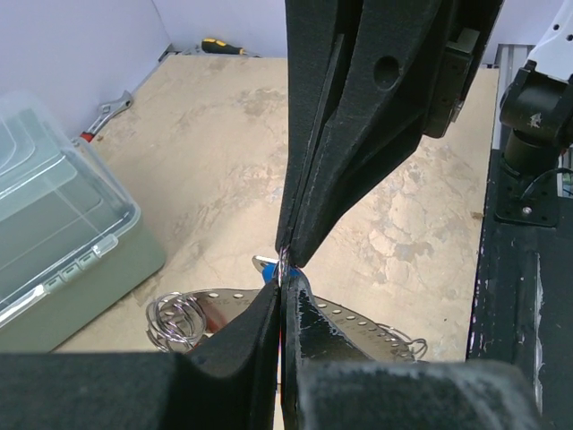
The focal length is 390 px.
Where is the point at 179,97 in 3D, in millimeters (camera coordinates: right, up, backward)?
(-215, 238, -792)

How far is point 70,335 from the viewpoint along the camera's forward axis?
49.0cm

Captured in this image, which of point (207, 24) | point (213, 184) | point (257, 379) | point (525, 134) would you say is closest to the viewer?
point (257, 379)

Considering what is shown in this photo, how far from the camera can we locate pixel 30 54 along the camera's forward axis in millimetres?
676

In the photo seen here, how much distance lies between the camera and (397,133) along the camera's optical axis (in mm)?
160

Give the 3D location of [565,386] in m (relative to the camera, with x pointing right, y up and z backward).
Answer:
(0.261, -0.160, -0.340)

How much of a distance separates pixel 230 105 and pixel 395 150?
0.620 metres

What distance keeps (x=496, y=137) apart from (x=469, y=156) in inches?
2.22

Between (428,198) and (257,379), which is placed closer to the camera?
(257,379)

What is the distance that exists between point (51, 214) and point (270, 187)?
11.33 inches

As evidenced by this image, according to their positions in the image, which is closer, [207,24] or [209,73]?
[209,73]

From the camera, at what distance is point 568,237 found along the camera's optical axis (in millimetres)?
425

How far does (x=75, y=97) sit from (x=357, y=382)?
871 millimetres

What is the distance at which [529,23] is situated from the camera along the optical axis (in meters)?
0.628

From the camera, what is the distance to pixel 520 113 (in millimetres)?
406

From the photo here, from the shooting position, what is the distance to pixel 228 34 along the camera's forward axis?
2.892ft

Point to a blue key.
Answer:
[263, 265]

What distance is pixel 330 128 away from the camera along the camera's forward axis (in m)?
0.127
